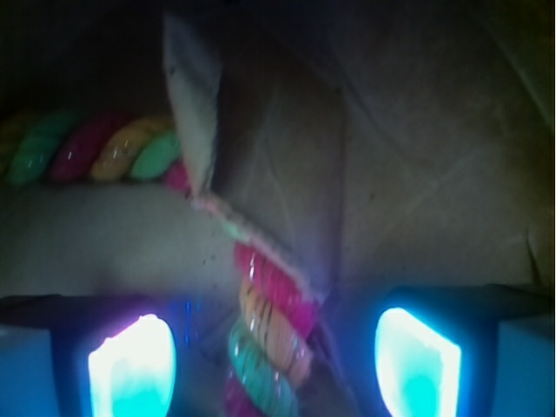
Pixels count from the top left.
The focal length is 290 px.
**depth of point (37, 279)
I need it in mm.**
roughly 79 mm

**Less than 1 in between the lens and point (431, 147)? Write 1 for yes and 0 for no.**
0

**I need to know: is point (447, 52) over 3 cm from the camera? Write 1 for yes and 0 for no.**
1

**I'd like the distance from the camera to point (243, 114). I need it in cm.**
roughly 7.5 cm

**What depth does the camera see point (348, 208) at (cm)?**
roughly 7.6 cm

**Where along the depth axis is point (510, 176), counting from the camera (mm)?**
roughly 73 mm

